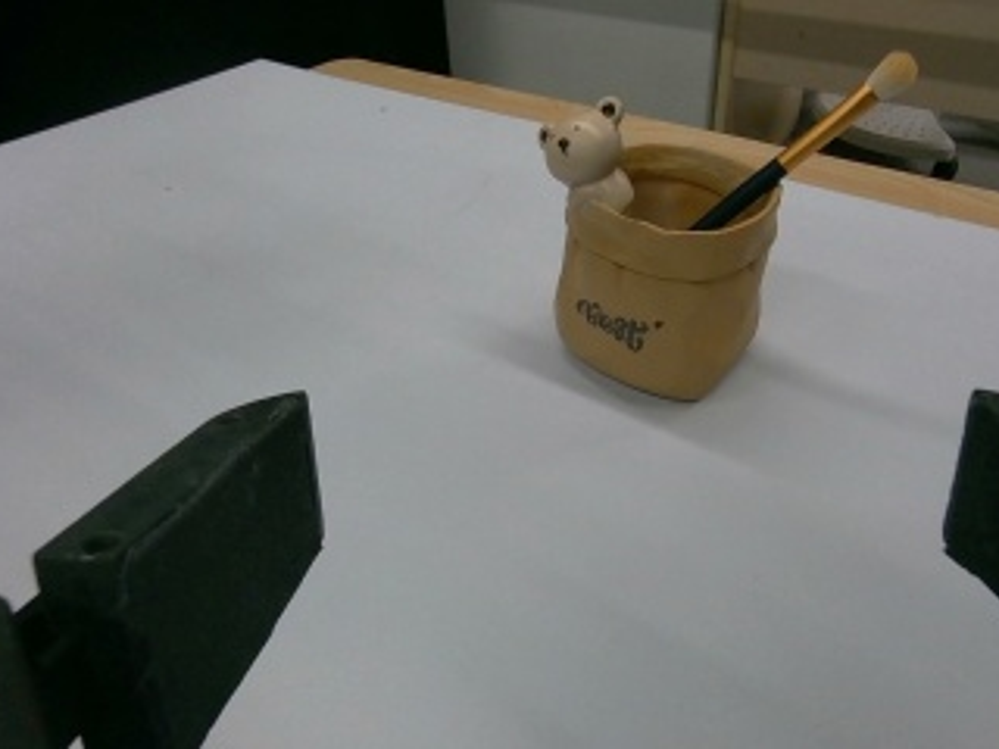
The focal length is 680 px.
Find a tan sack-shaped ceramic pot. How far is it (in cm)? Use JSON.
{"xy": [657, 304], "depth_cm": 24.2}
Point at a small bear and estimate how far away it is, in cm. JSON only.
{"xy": [582, 138], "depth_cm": 22.8}
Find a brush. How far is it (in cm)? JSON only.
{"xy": [891, 79], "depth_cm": 21.6}
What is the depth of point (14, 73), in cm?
97.7
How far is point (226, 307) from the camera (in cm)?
33.2
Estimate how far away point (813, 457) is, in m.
0.25
